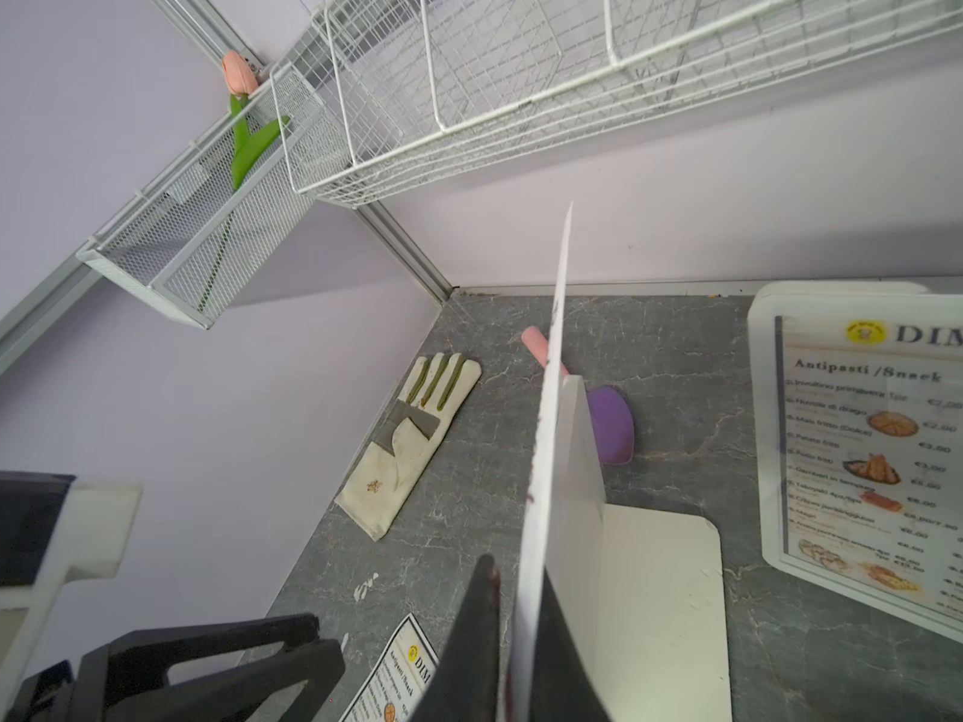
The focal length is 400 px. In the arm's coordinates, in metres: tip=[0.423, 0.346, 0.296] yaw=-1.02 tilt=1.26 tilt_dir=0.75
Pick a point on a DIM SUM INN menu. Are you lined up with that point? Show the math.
DIM SUM INN menu: at (923, 449)
Where the gripper would land if it went straight down: (726, 694)
Gap right in the image: about 0.129 m
Gap up in the image: about 0.066 m
Image right, in the arm's axes = (cos(yaw), sin(yaw)) = (cos(-1.02), sin(-1.02)) = (0.523, -0.852)
Image up, in the arm's axes = (-sin(yaw), cos(yaw)) = (0.852, 0.523)
Move = gap right * image right + gap up * image up = 0.129 * (0.523, -0.852) + 0.066 * (0.852, 0.523) = (0.124, -0.075) m
Target = tip + move = (0.423, 0.346) + (0.124, -0.075) = (0.547, 0.271) m
Distance to move = sqrt(0.124^2 + (-0.075)^2) = 0.145 m
Lined up (within 0.02 m)? 0.145 >= 0.02, so no
